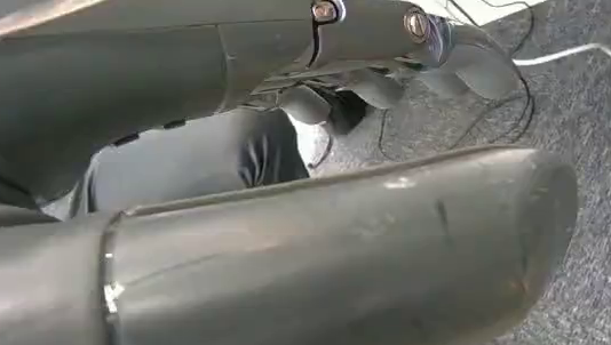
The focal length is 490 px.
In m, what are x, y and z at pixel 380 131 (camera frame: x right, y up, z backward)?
(0.188, 0.100, -1.209)

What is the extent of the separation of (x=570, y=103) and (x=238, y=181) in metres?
0.544

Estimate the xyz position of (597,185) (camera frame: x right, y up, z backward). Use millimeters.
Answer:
(421, -18, -652)

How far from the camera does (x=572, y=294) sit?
2.010ft

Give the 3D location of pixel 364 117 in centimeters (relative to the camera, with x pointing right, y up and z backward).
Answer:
(16.0, 14.7, -130.8)

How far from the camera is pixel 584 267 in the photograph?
615 mm

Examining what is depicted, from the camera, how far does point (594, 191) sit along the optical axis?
65.3 cm

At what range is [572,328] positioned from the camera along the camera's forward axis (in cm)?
59.0

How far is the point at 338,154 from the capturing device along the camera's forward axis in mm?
1342

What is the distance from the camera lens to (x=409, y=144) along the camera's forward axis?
3.561 ft

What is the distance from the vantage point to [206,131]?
0.748 metres

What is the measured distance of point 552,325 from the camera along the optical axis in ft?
2.025

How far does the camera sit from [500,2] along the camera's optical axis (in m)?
1.015
